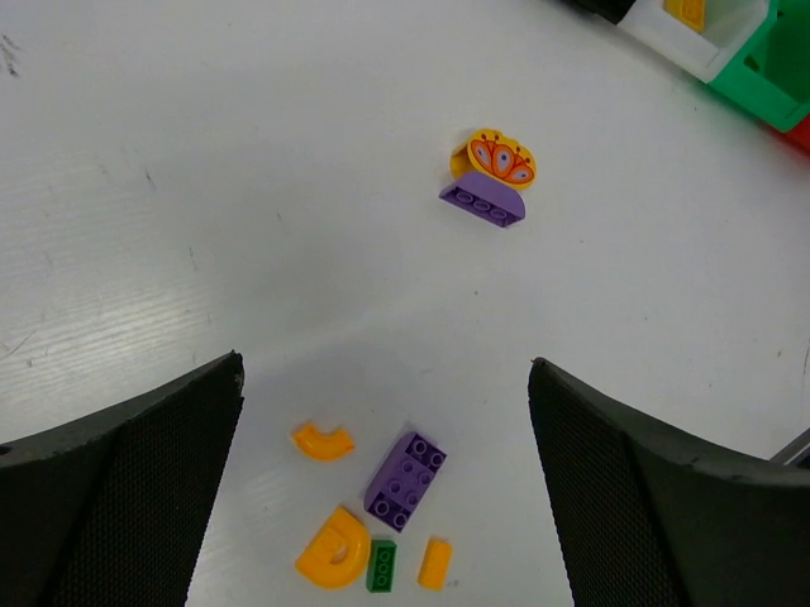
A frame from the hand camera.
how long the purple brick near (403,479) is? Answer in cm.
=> 6.1
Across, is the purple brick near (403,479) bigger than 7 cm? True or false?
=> False.
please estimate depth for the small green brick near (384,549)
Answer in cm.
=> 34.8
